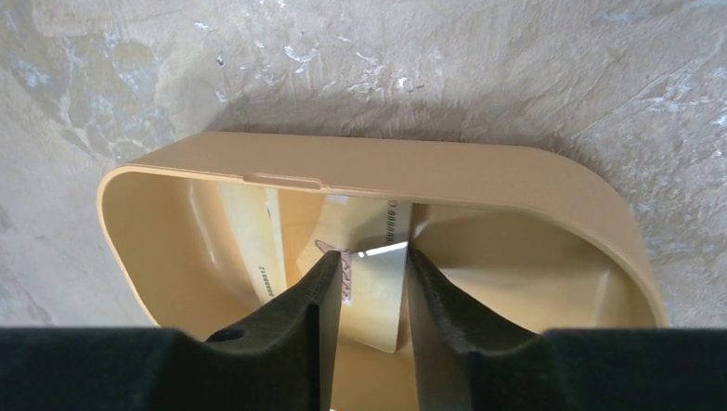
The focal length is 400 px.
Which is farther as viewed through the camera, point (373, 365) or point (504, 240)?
point (373, 365)

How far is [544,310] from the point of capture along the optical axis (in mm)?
135

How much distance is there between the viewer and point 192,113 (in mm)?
172

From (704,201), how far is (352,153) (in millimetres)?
99

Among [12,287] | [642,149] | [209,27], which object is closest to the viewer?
[642,149]

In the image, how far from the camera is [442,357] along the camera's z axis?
0.214ft

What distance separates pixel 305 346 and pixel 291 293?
0.033 metres

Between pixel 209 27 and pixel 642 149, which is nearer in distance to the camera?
pixel 642 149

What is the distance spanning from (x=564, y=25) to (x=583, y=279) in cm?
7.5

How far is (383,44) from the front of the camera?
124 mm

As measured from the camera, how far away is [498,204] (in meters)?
0.084

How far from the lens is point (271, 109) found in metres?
0.154

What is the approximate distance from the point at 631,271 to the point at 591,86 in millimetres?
52

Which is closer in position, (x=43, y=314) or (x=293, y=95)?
(x=293, y=95)

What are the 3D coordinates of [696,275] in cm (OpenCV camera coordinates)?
(10.0, 2.1, 11.5)

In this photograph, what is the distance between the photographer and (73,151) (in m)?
0.224

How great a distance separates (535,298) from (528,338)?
0.072 metres

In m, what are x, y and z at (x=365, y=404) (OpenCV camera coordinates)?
(0.001, 0.077, 0.152)

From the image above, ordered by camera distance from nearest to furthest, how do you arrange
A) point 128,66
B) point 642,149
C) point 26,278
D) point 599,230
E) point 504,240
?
point 599,230, point 642,149, point 504,240, point 128,66, point 26,278

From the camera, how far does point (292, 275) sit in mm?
175

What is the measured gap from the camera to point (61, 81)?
0.199m

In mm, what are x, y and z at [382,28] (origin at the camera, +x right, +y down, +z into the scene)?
(6, -53, 122)

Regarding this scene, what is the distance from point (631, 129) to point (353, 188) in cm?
7.7
